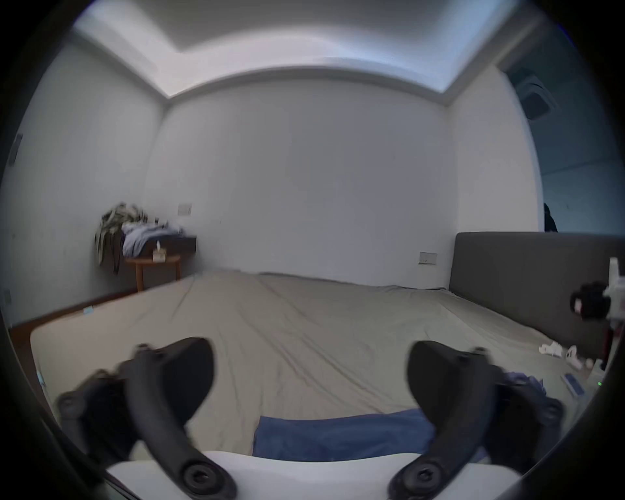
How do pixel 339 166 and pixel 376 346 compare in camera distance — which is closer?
pixel 376 346

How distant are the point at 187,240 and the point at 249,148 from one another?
3.083ft

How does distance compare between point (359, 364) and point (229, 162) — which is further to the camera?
point (229, 162)

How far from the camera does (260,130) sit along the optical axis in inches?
53.70

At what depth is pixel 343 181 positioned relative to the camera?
135.9 centimetres

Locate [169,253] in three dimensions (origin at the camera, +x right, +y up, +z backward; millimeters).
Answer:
(-1038, -20, -1085)

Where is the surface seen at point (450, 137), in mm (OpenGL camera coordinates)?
(1342, 1105, -1253)

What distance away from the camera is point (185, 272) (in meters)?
1.49

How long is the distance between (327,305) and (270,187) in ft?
3.37

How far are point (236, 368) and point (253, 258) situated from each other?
1.14m

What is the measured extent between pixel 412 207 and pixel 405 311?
0.92 meters

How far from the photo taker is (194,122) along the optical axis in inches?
54.40

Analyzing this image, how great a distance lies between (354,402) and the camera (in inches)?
11.16

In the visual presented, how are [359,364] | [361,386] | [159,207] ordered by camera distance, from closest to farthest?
1. [361,386]
2. [359,364]
3. [159,207]

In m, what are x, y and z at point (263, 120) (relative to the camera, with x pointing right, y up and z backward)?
(-0.440, 1.170, -1.355)

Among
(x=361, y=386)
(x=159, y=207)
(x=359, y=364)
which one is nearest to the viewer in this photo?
(x=361, y=386)

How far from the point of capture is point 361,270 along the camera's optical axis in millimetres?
1396

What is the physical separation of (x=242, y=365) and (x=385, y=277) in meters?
1.26

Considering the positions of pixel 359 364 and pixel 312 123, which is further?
pixel 312 123

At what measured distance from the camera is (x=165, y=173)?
143.0 cm

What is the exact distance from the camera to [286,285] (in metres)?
1.12

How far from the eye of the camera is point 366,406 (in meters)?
0.27

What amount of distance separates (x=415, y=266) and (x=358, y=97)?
1.60 metres
